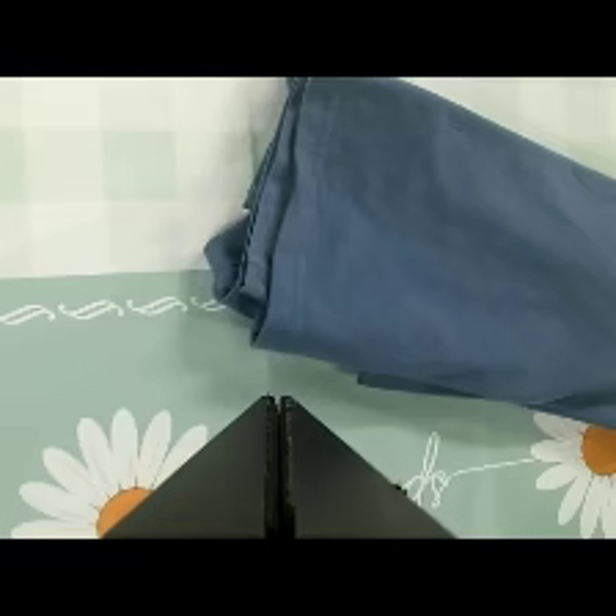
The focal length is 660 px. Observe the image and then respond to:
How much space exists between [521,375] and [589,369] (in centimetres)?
4.6

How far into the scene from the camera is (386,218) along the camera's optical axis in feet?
1.201

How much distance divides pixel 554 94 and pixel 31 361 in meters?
0.378

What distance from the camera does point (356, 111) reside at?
0.361 m

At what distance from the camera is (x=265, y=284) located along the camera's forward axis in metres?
0.338

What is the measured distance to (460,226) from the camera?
37.5 centimetres

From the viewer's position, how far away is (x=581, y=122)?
0.459 meters

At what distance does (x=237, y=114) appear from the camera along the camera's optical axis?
1.252ft

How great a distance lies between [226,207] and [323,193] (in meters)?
0.056

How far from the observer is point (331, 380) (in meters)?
0.385

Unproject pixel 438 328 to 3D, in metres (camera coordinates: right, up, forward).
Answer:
(0.083, -0.005, 0.364)

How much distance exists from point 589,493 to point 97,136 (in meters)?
0.377

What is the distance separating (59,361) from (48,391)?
16 mm

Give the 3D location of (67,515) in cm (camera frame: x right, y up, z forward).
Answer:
(-11.0, -9.9, 33.1)

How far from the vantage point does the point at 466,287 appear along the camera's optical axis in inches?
14.80

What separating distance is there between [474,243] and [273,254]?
120mm

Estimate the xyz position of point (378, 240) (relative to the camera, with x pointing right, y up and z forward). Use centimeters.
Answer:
(5.0, 4.3, 36.3)

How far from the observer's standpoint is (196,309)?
1.195ft
